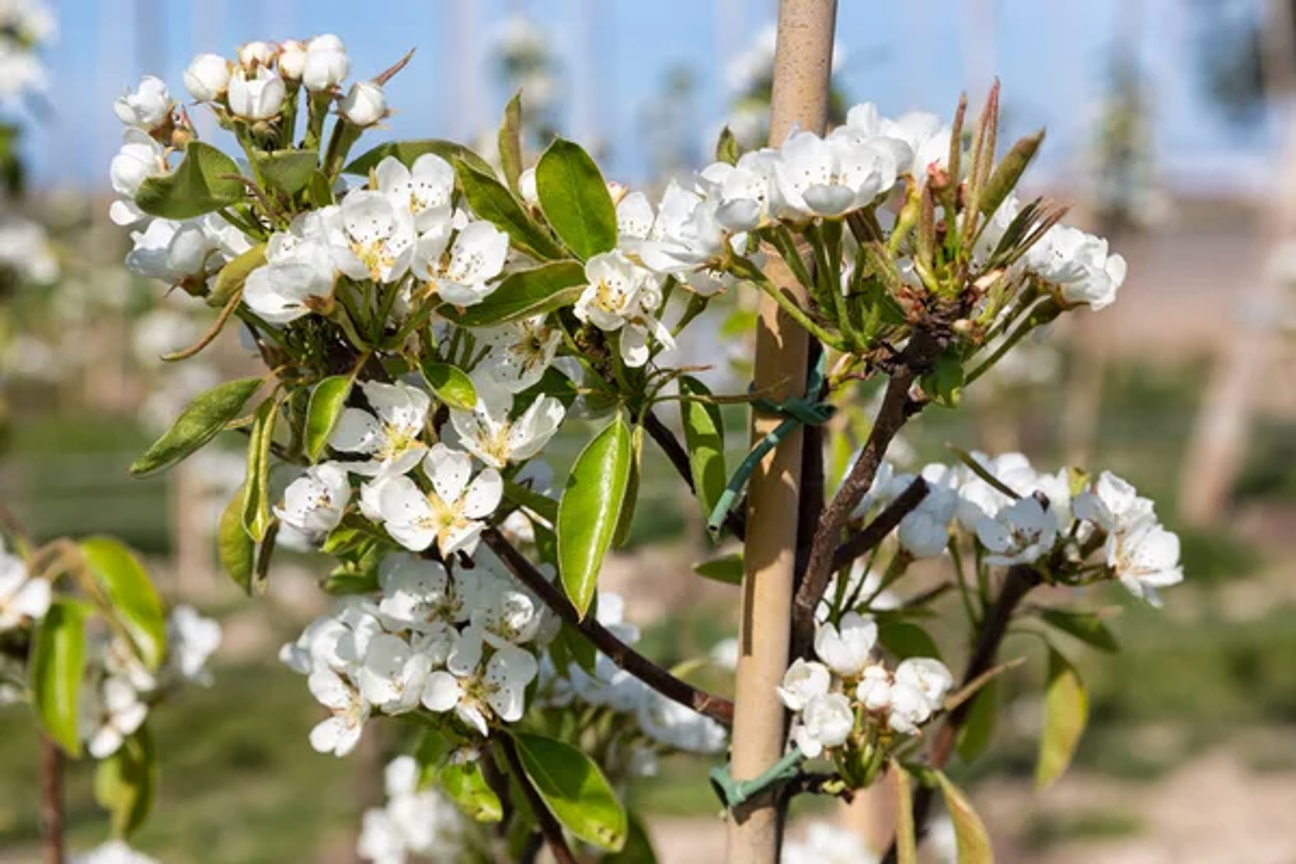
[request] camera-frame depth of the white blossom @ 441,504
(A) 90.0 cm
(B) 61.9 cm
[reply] B
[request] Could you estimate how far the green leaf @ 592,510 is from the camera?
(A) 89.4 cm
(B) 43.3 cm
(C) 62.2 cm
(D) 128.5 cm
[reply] C
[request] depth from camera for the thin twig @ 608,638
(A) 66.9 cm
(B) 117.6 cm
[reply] A
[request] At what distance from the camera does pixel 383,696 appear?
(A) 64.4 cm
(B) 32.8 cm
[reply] A
